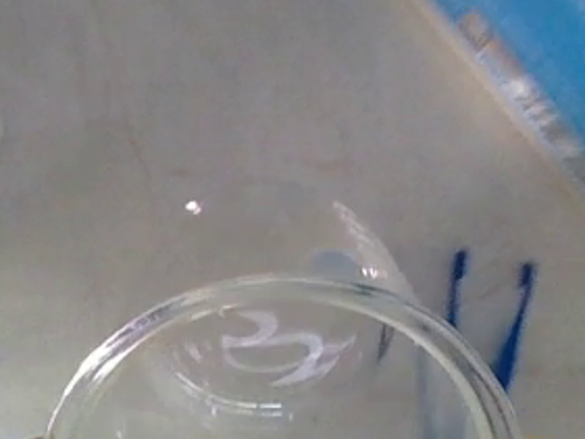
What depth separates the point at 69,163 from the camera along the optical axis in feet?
0.889

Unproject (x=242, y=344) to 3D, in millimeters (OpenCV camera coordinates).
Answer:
(-12, 30, 200)

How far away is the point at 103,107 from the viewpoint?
0.890 ft

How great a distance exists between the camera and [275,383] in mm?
204

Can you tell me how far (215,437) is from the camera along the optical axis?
20.5cm

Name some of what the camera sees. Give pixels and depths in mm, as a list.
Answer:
- blue label (561, 36): 198 mm

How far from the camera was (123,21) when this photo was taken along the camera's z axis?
0.888 feet

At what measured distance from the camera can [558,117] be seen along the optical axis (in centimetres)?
24.2

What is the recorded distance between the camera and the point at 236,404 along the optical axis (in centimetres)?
20.5

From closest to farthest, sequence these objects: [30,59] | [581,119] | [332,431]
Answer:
[332,431] → [581,119] → [30,59]

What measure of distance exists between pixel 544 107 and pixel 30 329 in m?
0.180

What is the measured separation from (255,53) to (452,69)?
0.070 m

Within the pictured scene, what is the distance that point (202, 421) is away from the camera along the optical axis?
20.4cm

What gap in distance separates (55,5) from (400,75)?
0.392 ft

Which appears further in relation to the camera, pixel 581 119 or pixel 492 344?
pixel 492 344

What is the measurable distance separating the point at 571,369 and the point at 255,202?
0.129m

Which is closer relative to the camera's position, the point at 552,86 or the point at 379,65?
the point at 552,86

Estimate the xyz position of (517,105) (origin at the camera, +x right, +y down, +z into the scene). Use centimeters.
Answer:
(7.3, -3.7, 26.6)
